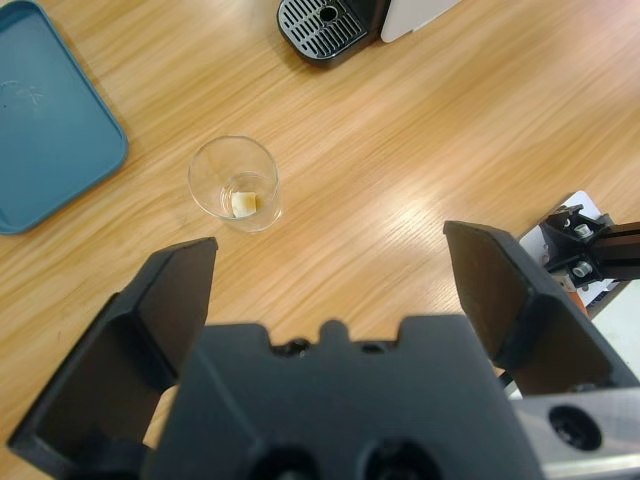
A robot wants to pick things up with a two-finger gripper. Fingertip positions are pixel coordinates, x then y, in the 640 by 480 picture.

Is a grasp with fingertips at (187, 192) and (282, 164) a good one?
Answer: Yes

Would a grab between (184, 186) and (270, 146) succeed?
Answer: Yes

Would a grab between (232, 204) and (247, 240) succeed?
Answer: Yes

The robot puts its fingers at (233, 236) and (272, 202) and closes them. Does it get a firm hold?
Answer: No

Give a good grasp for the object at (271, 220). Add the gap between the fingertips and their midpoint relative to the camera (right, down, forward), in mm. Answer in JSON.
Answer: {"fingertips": [[252, 202], [268, 234]], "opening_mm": 35, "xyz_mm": [-66, -41, 297]}

